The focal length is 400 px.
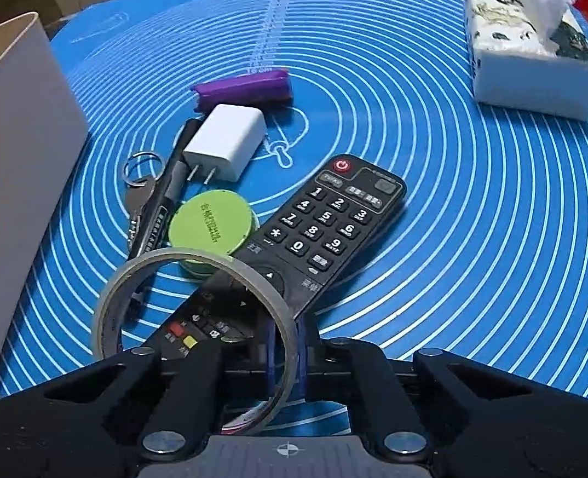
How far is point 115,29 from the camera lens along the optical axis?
1.425 ft

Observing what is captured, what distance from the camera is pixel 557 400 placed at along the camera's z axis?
6.2 centimetres

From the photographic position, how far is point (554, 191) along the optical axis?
21.1 cm

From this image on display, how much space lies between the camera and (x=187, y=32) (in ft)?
1.257

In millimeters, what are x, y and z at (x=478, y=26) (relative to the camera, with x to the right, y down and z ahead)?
(128, -146, 235)

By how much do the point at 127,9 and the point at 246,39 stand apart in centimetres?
25.5

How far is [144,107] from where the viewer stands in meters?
0.318

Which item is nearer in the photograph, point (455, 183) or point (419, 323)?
point (419, 323)

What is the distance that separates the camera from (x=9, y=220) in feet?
0.689

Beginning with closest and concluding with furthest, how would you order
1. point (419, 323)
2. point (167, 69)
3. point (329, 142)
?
point (419, 323) → point (329, 142) → point (167, 69)

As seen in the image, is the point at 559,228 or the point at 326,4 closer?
the point at 559,228

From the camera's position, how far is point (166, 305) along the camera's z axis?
21.2cm

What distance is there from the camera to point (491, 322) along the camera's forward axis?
0.179 meters

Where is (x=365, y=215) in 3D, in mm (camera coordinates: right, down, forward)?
(35, -11, 197)

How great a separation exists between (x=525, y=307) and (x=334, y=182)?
0.119 meters

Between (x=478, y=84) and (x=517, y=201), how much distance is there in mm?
89

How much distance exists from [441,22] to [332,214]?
253 millimetres

